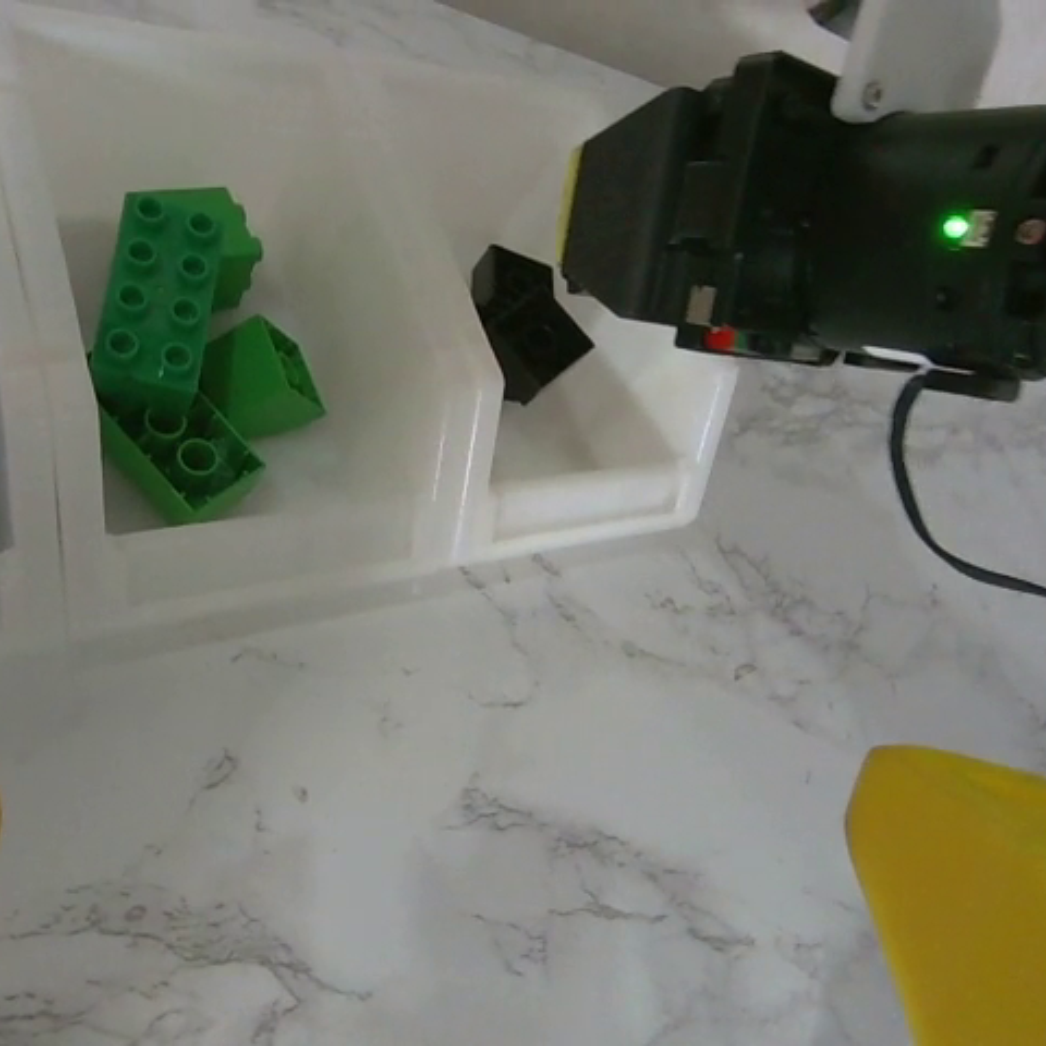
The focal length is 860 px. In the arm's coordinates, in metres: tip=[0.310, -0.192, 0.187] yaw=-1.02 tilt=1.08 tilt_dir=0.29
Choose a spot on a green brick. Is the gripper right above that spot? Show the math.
Green brick: pixel (258, 382)
Spot straight below the gripper: (153, 901)
Error right in the picture ≈ 0.005 m
Error up in the picture ≈ 0.159 m
Picture right, in the arm's axes = (cos(yaw), sin(yaw)) = (cos(-1.02), sin(-1.02)) = (0.523, -0.852)
Picture up, in the arm's axes = (-sin(yaw), cos(yaw)) = (0.852, 0.523)
Move = error right × picture right + error up × picture up = 0.005 × (0.523, -0.852) + 0.159 × (0.852, 0.523) = (0.138, 0.079) m
Goal = tip + move = (0.310, -0.192) + (0.138, 0.079) = (0.448, -0.113) m
Distance to move = √(0.138² + 0.079²) = 0.159 m
Lined up (within 0.02 m)? 0.159 ≥ 0.02, so no
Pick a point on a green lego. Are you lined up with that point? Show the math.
Green lego: pixel (151, 332)
Spot straight below the gripper: (153, 901)
Error right in the picture ≈ -0.033 m
Error up in the picture ≈ 0.153 m
Picture right, in the arm's axes = (cos(yaw), sin(yaw)) = (cos(-1.02), sin(-1.02)) = (0.523, -0.852)
Picture up, in the arm's axes = (-sin(yaw), cos(yaw)) = (0.852, 0.523)
Move = error right × picture right + error up × picture up = -0.033 × (0.523, -0.852) + 0.153 × (0.852, 0.523) = (0.113, 0.108) m
Goal = tip + move = (0.310, -0.192) + (0.113, 0.108) = (0.423, -0.084) m
Distance to move = √(0.113² + 0.108²) = 0.156 m
Lined up (within 0.02 m)? 0.156 ≥ 0.02, so no
